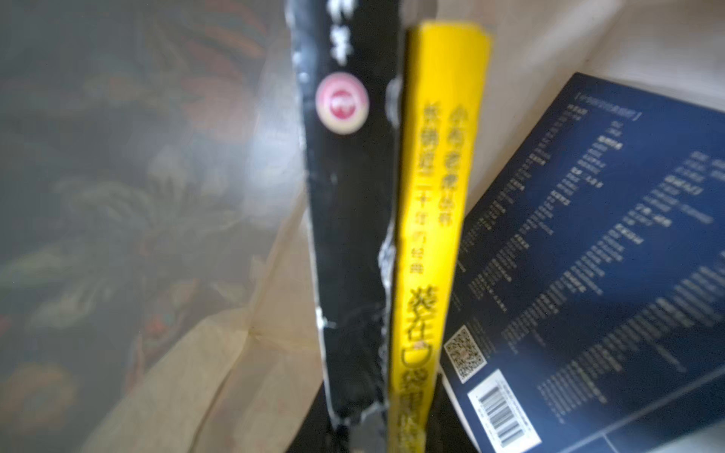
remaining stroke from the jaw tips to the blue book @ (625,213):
45 mm
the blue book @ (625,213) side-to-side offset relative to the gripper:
right 116 mm
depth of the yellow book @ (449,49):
44 mm
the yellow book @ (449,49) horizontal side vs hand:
right
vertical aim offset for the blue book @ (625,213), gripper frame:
up 38 mm
